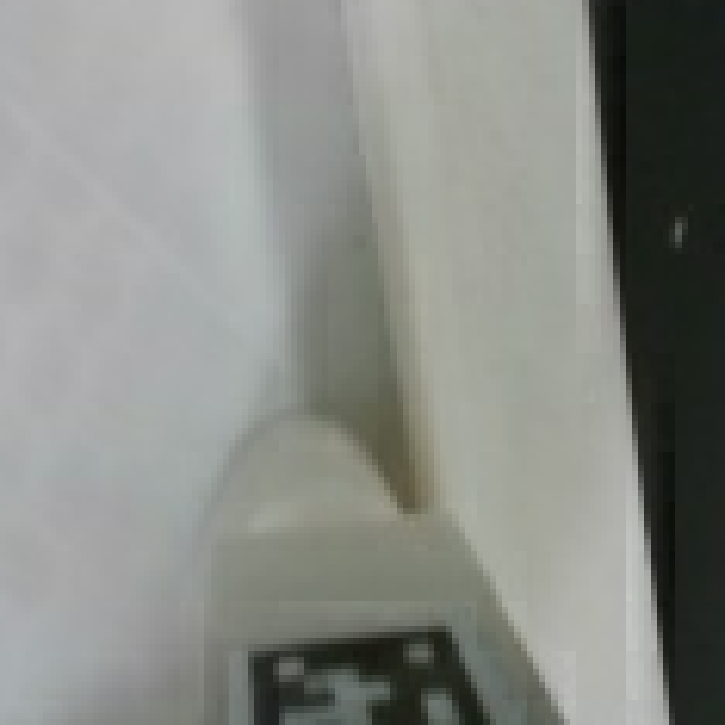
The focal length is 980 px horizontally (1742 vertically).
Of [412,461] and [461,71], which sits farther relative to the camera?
[412,461]

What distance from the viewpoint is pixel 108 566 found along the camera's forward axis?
0.493 ft

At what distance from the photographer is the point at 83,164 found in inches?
5.64

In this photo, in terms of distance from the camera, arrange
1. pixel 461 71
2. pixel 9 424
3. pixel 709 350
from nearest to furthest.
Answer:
pixel 461 71
pixel 9 424
pixel 709 350

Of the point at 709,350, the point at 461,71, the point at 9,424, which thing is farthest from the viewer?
the point at 709,350

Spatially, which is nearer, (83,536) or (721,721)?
(83,536)

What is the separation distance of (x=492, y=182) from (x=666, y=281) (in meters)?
0.049

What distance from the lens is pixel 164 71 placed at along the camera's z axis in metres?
0.144

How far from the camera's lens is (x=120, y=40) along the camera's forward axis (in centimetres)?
14.2

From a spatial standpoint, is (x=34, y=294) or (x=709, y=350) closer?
(x=34, y=294)

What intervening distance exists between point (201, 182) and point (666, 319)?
7.7 centimetres

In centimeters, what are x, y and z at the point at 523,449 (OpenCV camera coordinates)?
(2.2, 0.7, 13.1)

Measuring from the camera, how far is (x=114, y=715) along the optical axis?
0.153 metres

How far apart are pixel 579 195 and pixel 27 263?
0.079m

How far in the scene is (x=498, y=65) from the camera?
126 millimetres

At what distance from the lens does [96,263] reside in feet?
0.476

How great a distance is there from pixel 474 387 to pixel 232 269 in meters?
0.041

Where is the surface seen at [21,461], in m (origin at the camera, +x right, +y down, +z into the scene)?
(-0.051, 0.008, 0.146)

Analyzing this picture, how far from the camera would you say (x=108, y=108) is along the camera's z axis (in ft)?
0.469

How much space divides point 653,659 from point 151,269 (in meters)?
0.080

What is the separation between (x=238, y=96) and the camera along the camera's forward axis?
0.146 metres

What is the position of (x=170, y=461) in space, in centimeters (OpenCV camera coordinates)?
(-3.0, 0.9, 15.0)
